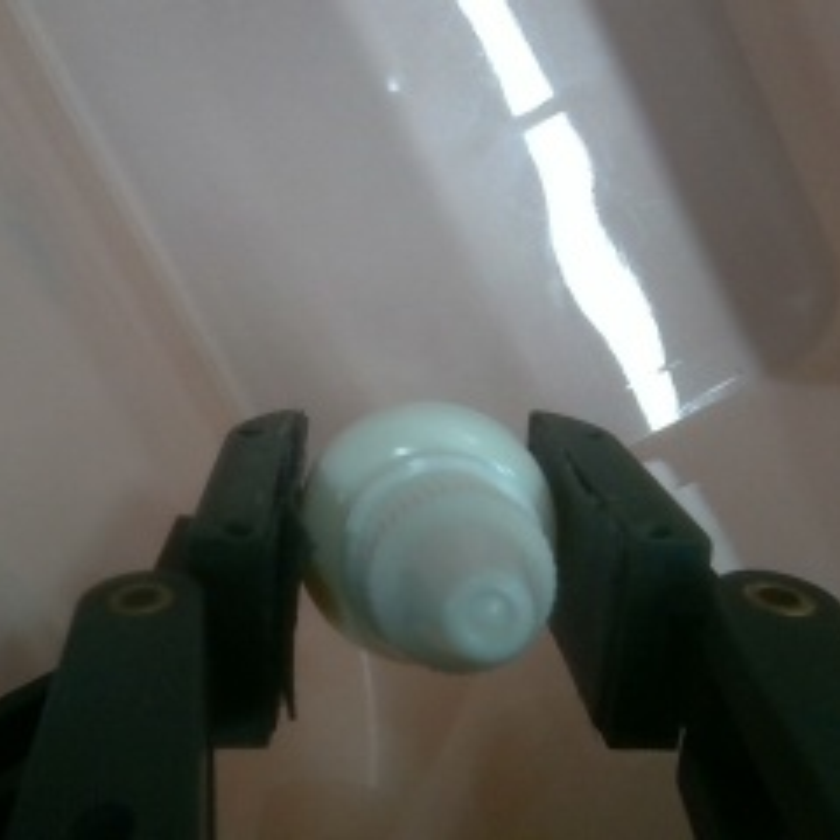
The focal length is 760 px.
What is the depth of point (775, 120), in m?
0.172
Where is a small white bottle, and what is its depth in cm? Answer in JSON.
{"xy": [428, 533], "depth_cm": 7.5}
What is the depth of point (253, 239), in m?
0.187
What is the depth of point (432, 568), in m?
0.073
